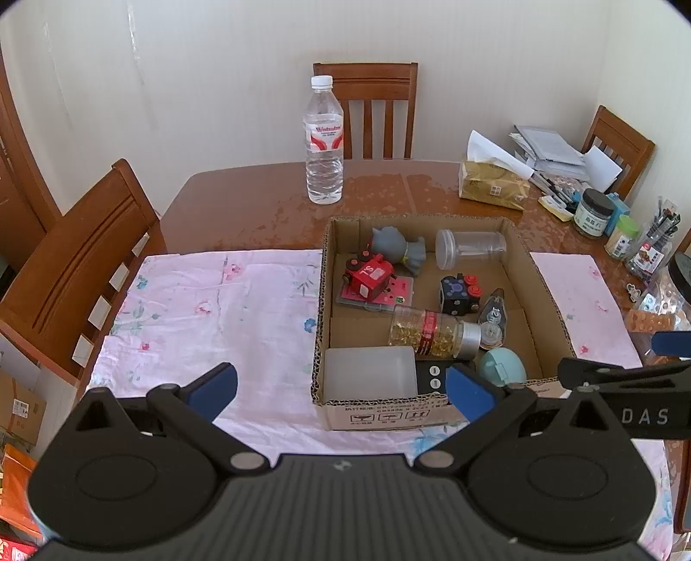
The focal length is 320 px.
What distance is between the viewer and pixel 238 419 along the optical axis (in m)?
0.298

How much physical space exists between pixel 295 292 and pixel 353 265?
0.092 metres

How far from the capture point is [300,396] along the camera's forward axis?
0.319m

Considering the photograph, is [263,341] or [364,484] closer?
[364,484]

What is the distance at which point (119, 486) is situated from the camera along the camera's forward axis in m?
0.042

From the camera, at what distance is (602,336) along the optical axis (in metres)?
0.341

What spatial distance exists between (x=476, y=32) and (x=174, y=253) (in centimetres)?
127.9

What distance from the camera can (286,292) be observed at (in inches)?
16.26

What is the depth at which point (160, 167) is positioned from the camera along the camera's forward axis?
1.270 metres

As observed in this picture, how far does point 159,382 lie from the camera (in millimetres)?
324

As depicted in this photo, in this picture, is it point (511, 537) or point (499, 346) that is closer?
point (511, 537)

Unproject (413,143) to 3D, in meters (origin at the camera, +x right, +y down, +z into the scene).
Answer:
(0.305, -0.624, 1.248)

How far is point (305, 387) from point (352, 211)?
319 mm

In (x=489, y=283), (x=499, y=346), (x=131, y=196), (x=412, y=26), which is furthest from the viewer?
(x=412, y=26)

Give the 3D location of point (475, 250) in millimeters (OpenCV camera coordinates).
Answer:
(171, -50, 388)

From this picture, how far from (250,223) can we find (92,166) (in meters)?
1.428

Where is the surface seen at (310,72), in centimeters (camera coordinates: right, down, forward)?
(-12.2, -82.6, 101.8)

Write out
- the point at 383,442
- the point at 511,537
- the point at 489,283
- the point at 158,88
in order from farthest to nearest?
the point at 158,88 > the point at 489,283 > the point at 383,442 > the point at 511,537

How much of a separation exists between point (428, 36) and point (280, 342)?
1208 mm

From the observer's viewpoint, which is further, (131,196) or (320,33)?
(320,33)

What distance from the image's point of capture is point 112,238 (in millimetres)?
475

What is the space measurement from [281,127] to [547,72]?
1.193 meters

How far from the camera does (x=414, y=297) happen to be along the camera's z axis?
385 millimetres
